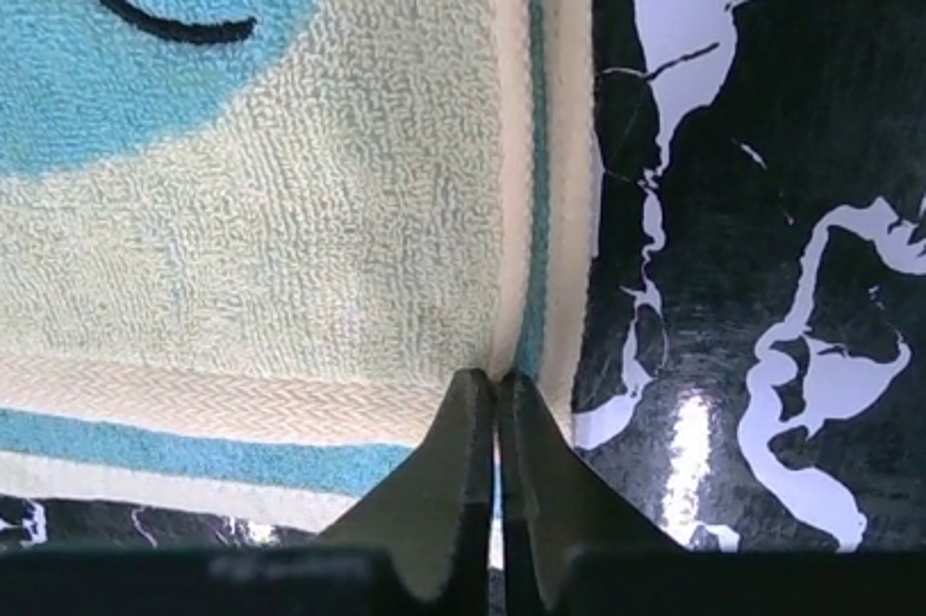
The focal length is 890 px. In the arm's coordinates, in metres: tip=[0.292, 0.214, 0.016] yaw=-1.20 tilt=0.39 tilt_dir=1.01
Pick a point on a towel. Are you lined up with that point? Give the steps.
Towel: pixel (183, 30)
Where the gripper would land: (506, 372)
Error right in the picture ~ -0.045 m
Error up in the picture ~ 0.058 m
Picture right, in the arm's axes = (cos(yaw), sin(yaw)) = (cos(-1.20), sin(-1.20)) = (0.362, -0.932)
Picture up, in the arm's axes = (-sin(yaw), cos(yaw)) = (0.932, 0.362)
Move = error right * picture right + error up * picture up = -0.045 * (0.362, -0.932) + 0.058 * (0.932, 0.362) = (0.038, 0.063) m
Target = tip + move = (0.292, 0.214) + (0.038, 0.063) = (0.330, 0.277) m
Distance to move = sqrt(0.038**2 + 0.063**2) = 0.074 m
Lined up (within 0.02 m)? 0.074 >= 0.02, so no
